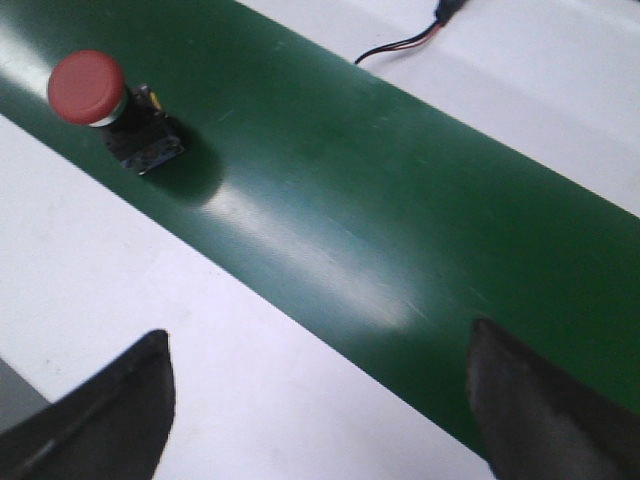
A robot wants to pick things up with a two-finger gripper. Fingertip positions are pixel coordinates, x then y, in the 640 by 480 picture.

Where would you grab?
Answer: [[81, 150], [133, 68]]

